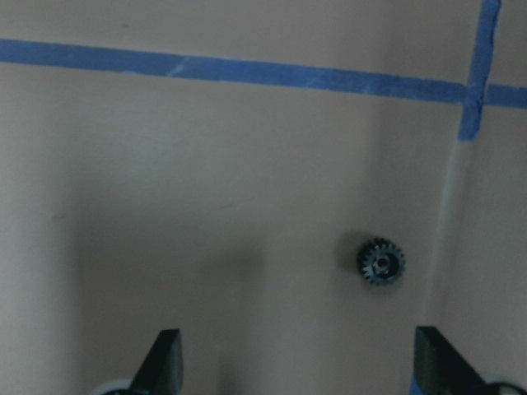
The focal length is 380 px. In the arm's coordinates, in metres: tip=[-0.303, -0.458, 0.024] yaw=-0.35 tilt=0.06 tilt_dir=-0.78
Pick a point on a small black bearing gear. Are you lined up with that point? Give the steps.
Small black bearing gear: pixel (381, 261)
Spot straight below the gripper: (286, 301)
Offset right in the picture ≈ 0.047 m
Offset up in the picture ≈ 0.022 m
Picture right, in the arm's axes = (cos(yaw), sin(yaw)) = (cos(-0.35), sin(-0.35)) = (0.939, -0.343)
Picture up, in the arm's axes = (-sin(yaw), cos(yaw)) = (0.343, 0.939)
Move = offset right · picture right + offset up · picture up = 0.047 · (0.939, -0.343) + 0.022 · (0.343, 0.939) = (0.052, 0.005) m
Target = tip + move = (-0.303, -0.458) + (0.052, 0.005) = (-0.251, -0.453) m
Distance to move = √(0.052² + 0.005²) = 0.052 m
Lined up (within 0.02 m)? 0.052 ≥ 0.02, so no
